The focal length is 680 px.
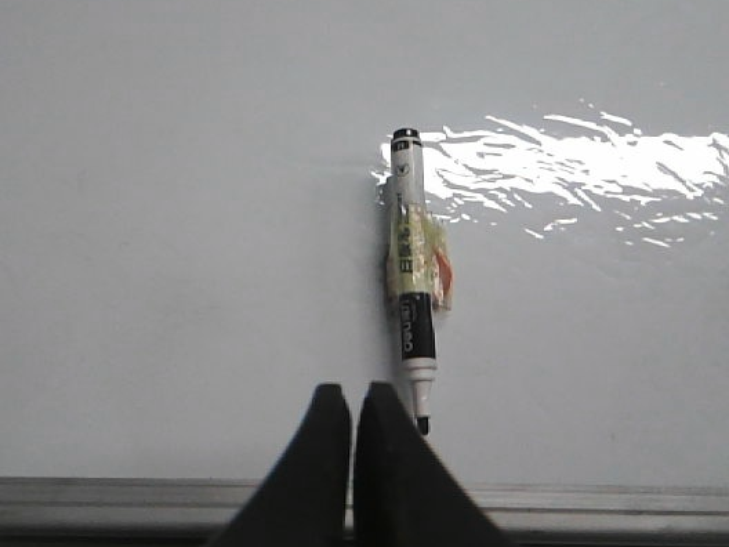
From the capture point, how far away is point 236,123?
34.4 centimetres

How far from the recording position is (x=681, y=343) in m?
0.318

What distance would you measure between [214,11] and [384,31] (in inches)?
3.67

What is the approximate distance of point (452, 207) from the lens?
1.099ft

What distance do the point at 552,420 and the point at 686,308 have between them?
8.5cm

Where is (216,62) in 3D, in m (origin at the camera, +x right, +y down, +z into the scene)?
(-0.079, -0.111, 0.355)

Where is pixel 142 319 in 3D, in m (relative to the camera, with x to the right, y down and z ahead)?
(-0.100, 0.021, 0.308)

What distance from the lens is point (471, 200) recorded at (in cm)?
33.6

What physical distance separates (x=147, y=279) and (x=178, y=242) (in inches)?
0.89

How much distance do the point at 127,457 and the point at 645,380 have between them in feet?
0.746

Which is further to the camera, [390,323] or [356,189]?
[356,189]

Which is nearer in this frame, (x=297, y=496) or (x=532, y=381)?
(x=297, y=496)

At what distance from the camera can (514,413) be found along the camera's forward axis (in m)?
0.303

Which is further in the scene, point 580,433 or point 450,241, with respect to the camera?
point 450,241

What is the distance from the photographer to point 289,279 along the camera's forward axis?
1.044ft

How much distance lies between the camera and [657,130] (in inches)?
13.94

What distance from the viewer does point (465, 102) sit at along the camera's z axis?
1.163 ft

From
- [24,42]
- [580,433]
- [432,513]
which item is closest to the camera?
[432,513]

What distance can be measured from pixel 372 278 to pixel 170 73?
0.153m

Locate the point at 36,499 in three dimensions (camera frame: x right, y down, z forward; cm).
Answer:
(-13.2, 9.0, 27.9)

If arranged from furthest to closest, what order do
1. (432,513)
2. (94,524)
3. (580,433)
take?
(580,433) > (94,524) > (432,513)

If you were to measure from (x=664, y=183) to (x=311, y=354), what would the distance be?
7.73 inches

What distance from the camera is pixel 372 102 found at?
352 mm
